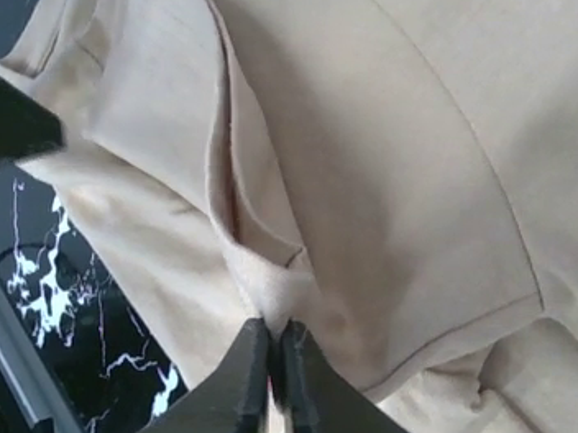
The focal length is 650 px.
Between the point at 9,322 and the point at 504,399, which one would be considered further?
the point at 9,322

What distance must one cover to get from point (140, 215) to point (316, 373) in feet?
0.531

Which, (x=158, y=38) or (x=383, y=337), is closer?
(x=383, y=337)

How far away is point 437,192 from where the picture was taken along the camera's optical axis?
0.575 feet

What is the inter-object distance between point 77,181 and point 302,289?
0.505ft

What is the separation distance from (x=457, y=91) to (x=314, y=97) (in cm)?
4.8

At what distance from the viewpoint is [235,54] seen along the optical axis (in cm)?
21.2

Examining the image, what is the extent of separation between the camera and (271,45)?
210 mm

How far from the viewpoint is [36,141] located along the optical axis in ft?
0.776

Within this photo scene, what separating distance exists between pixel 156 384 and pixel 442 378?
0.477ft

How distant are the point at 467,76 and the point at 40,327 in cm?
27.2

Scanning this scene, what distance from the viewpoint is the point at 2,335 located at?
0.379 meters

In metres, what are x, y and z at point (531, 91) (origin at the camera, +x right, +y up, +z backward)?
(0.059, 0.030, -0.158)

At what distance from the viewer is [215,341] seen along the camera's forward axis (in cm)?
23.8

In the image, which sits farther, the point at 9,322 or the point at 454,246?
the point at 9,322

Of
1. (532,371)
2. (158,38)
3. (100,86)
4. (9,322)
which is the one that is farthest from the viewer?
(9,322)

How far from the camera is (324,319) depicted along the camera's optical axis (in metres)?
0.189

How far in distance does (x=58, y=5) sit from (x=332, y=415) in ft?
0.892

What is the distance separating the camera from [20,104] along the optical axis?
22.7cm

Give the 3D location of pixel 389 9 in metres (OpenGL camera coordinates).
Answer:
(0.028, 0.058, -0.183)

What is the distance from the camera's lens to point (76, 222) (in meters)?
0.284

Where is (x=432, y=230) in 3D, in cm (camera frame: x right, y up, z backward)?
(3.9, -0.4, -17.7)

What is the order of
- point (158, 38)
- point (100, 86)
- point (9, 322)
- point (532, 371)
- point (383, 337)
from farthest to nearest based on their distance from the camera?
point (9, 322)
point (100, 86)
point (158, 38)
point (383, 337)
point (532, 371)
